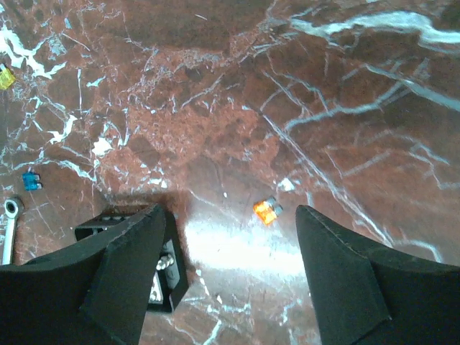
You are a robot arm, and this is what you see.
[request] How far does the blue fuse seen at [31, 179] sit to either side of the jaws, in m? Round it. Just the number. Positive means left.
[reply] 0.20
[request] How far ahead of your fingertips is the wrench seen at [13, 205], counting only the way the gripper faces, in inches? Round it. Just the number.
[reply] 4
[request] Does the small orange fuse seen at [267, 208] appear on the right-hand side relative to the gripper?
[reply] Yep
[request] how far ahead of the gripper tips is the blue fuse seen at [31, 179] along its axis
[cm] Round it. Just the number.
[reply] 10
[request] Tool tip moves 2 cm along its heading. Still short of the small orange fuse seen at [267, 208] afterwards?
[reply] Yep
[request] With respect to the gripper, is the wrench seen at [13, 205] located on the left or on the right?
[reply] left
